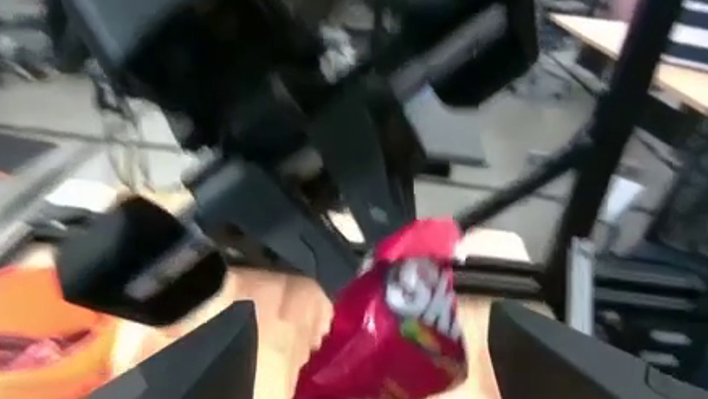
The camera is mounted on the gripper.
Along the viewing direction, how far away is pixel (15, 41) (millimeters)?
Looks like 4133 millimeters.
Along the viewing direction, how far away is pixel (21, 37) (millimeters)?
Looks like 4180 millimeters.
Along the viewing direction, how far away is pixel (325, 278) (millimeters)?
Looks like 160 millimeters.
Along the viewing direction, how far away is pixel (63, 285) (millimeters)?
Looks like 166 millimeters.
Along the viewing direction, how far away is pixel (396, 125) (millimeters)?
Looks like 170 millimeters.
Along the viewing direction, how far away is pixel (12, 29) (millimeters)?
Looks like 4281 millimeters.
